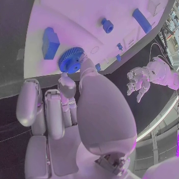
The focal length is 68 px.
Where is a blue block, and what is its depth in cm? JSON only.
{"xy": [50, 43], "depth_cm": 5.7}
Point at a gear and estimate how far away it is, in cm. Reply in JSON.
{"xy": [70, 59], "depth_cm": 12.3}
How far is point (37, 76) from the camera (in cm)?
12.8
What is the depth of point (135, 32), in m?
0.159
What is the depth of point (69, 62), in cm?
12.4
